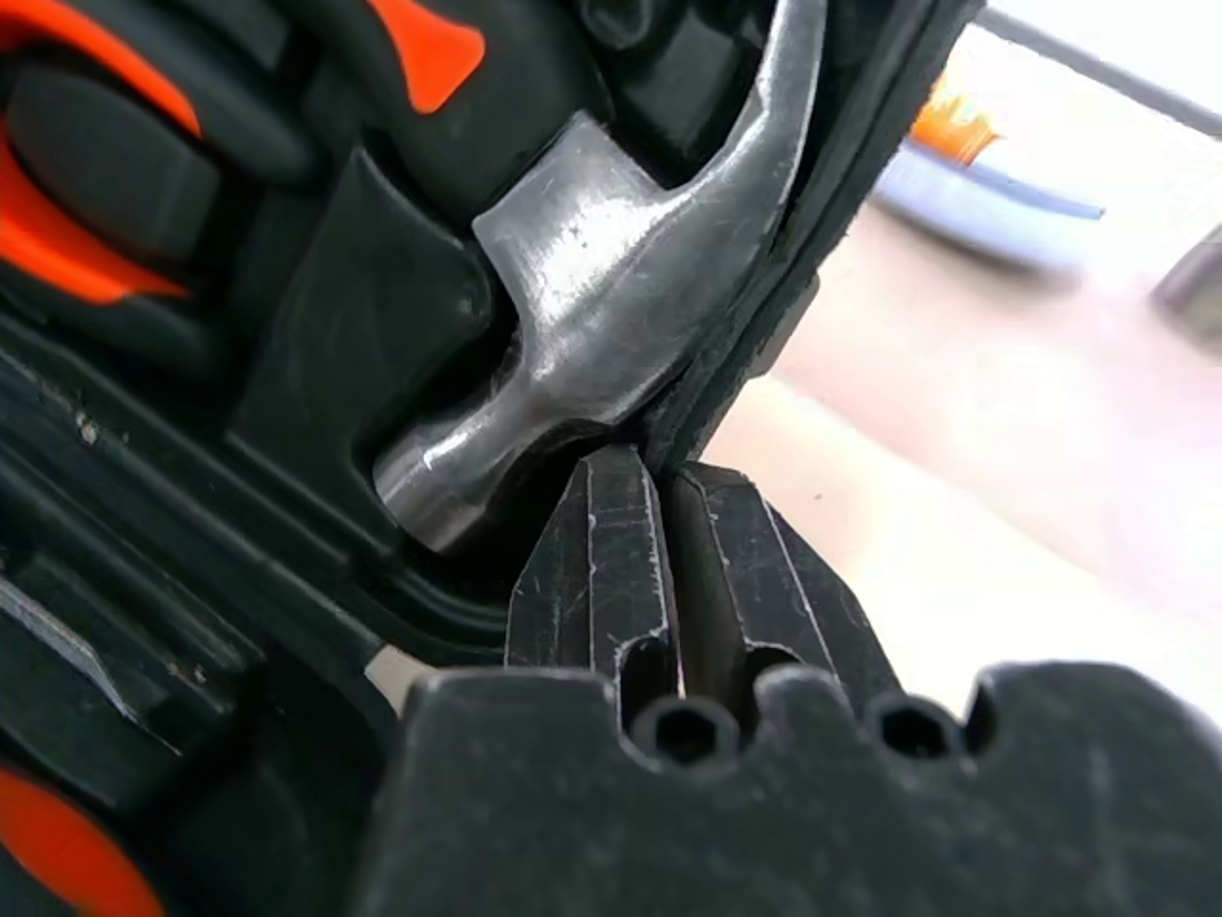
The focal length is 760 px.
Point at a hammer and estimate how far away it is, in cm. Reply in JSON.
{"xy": [613, 327], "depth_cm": 10.6}
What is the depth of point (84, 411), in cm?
13.8
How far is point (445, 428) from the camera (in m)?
0.122
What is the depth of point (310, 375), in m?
0.129
